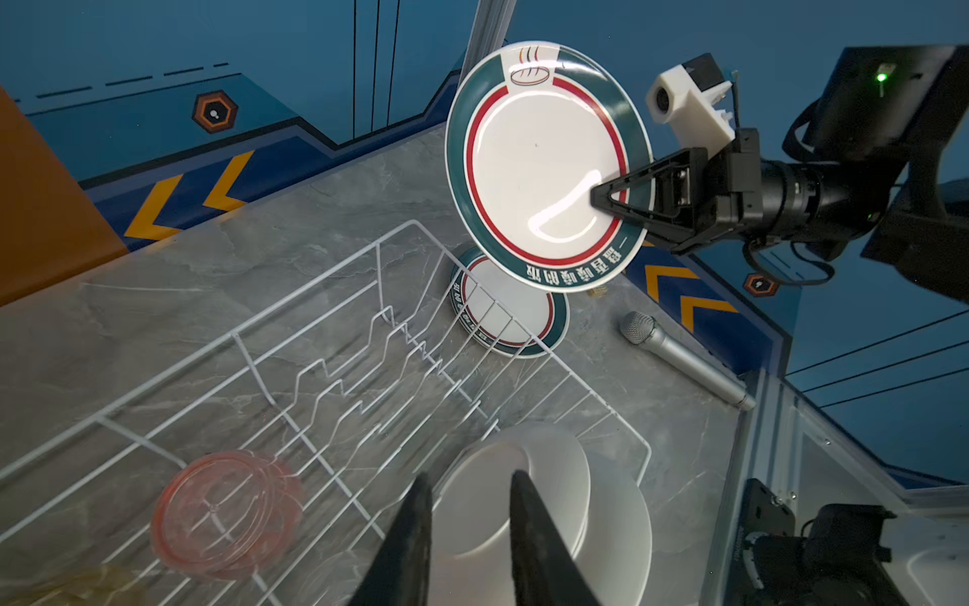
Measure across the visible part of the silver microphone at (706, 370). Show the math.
Actual size ~ 24.3 cm
Opposite edges: (623, 318), (755, 401)
Size in the image = sqrt((755 - 623)**2 + (401 - 318)**2) = 156 px
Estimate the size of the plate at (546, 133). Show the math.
Actual size ~ 17.7 cm
Opposite edges: (536, 286), (557, 44)
Size in the image = sqrt((557 - 536)**2 + (286 - 44)**2) = 243 px
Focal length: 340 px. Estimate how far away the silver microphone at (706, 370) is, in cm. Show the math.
Distance = focal length * actual size / size in the image = 340 * 24.3 / 156 = 53.0 cm
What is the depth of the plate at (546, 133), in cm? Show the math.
Distance = focal length * actual size / size in the image = 340 * 17.7 / 243 = 24.8 cm
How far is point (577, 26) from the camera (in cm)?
53.2
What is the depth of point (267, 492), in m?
0.226
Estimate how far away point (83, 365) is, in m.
0.317
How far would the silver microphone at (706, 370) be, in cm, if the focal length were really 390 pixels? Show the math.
Distance = focal length * actual size / size in the image = 390 * 24.3 / 156 = 60.8 cm
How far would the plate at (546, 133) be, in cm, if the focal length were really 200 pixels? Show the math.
Distance = focal length * actual size / size in the image = 200 * 17.7 / 243 = 14.6 cm
